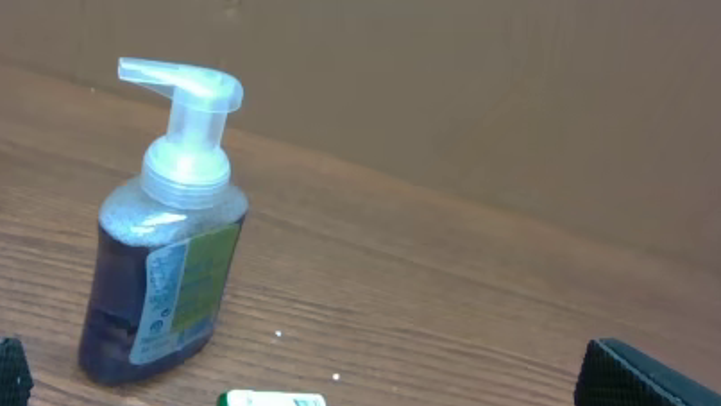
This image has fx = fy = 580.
In this image, is the bottle less than 40cm from the tips of the fingers?
a) No
b) Yes
Answer: b
